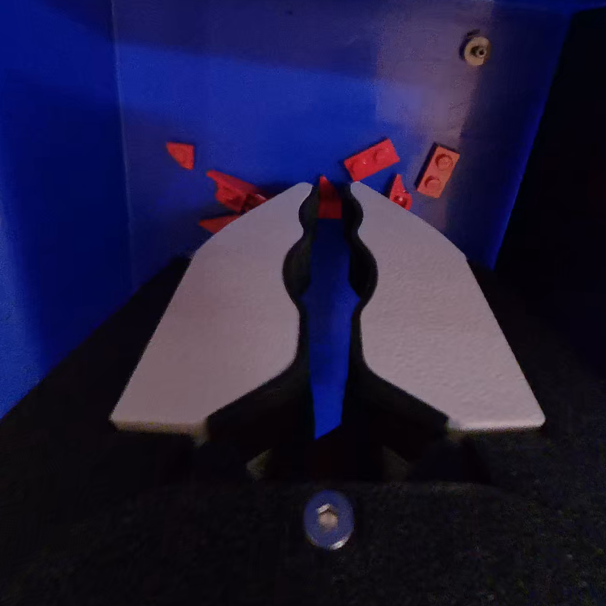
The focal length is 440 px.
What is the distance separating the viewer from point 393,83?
119mm

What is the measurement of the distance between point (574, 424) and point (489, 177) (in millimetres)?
92

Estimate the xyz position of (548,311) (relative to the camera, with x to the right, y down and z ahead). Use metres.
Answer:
(0.066, 0.001, 0.115)

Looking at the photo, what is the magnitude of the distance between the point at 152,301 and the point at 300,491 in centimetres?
4.8

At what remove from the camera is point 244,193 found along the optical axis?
13.9cm

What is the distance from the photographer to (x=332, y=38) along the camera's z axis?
11.3cm

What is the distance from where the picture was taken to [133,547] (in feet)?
0.18

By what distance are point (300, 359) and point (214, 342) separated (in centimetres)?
1.6

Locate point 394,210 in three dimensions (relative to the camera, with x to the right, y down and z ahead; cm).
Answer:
(2.3, -2.4, 10.6)

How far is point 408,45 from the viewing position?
11.2 centimetres

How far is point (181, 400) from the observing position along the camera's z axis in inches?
2.85

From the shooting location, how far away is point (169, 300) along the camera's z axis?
88mm

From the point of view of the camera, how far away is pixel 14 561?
2.33 inches

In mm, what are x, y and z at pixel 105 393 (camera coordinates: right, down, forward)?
(-30, 12, 74)

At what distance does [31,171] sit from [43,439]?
2.63 inches

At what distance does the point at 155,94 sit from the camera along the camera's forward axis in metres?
0.13
